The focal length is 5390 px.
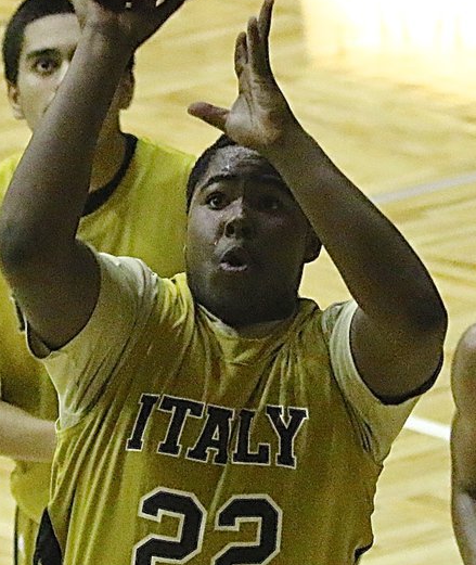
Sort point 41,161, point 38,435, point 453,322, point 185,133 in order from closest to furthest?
point 41,161, point 38,435, point 453,322, point 185,133

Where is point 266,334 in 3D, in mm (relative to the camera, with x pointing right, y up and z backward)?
(36, -67, -6961)

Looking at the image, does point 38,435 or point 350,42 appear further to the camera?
point 350,42

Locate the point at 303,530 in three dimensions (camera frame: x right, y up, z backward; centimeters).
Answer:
(8, -32, -691)

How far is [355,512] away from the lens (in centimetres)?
704

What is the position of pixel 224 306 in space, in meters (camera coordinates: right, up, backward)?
(-0.02, -0.03, -6.90)

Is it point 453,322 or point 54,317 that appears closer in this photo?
point 54,317

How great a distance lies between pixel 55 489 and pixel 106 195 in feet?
5.03

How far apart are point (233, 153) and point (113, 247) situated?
1.67 meters

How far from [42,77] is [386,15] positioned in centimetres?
1592

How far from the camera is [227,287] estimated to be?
685cm

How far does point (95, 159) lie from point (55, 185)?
2093mm

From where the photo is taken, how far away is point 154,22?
682cm

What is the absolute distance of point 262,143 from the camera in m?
6.43

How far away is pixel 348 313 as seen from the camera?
6.95 meters

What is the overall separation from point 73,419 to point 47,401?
1.59 m

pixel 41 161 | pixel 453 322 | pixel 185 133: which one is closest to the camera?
pixel 41 161

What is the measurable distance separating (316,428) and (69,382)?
325 millimetres

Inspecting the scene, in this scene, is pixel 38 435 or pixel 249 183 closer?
pixel 249 183

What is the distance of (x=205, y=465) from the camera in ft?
22.5

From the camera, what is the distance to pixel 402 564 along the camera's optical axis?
12986 millimetres

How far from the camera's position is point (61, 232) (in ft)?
21.3

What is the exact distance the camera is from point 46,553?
712 centimetres
